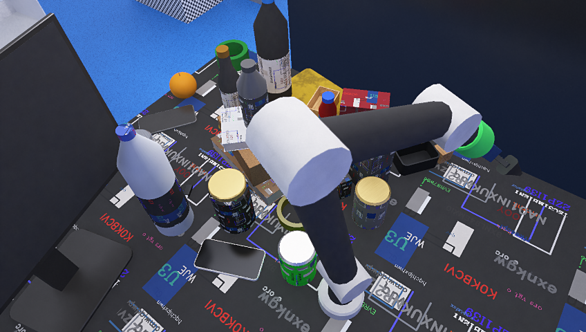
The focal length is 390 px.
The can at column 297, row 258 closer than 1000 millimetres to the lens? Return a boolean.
True

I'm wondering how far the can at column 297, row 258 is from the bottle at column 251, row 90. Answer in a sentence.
The distance from the bottle at column 251, row 90 to the can at column 297, row 258 is 348 millimetres.

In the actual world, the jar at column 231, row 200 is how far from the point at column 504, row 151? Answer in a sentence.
Between the jar at column 231, row 200 and the point at column 504, row 151, the distance is 1023 millimetres.

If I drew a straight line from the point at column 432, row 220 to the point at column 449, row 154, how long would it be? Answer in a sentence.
The real-world distance between the point at column 432, row 220 and the point at column 449, row 154 is approximately 187 millimetres.

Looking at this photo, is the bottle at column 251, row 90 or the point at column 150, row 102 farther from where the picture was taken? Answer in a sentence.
Of the bottle at column 251, row 90 and the point at column 150, row 102, the one farther from the camera is the point at column 150, row 102.

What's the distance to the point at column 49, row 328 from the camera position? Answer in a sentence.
Along the camera's viewing axis, the point at column 49, row 328 is 772 millimetres out.

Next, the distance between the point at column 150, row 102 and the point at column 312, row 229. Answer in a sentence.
The direct distance between the point at column 150, row 102 and the point at column 312, row 229 works out to 2389 millimetres.

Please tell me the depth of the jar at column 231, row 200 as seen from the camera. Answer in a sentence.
The jar at column 231, row 200 has a depth from the camera of 786 millimetres.

